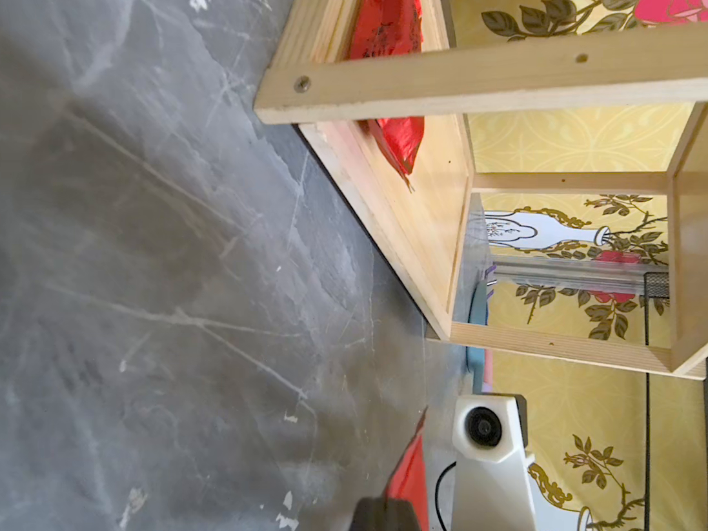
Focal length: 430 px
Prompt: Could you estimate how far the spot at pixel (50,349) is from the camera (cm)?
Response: 11.0 cm

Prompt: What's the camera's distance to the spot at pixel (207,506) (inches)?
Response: 6.4 in

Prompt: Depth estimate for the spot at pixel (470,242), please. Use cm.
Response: 62.2 cm

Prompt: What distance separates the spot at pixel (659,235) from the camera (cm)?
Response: 71.3 cm

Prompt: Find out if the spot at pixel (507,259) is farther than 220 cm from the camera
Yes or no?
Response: no

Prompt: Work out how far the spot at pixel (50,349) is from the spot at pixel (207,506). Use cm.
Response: 8.6 cm

